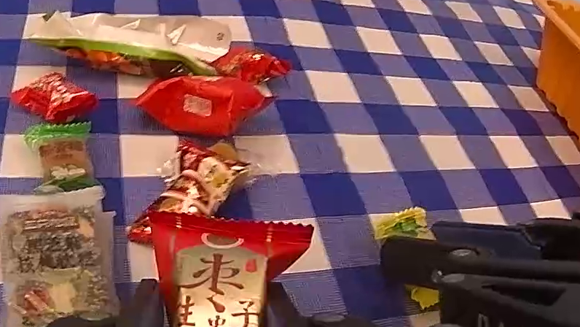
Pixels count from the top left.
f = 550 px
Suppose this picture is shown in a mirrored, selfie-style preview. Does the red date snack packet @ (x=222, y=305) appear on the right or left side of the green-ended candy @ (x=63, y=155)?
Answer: left
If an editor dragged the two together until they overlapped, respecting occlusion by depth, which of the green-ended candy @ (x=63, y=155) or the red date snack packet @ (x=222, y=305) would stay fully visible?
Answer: the red date snack packet
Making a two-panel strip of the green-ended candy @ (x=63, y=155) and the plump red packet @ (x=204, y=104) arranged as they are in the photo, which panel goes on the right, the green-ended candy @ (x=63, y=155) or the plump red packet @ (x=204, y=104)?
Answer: the plump red packet
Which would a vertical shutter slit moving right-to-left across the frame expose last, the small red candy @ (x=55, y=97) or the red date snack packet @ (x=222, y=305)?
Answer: the small red candy
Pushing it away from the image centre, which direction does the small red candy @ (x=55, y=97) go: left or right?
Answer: left
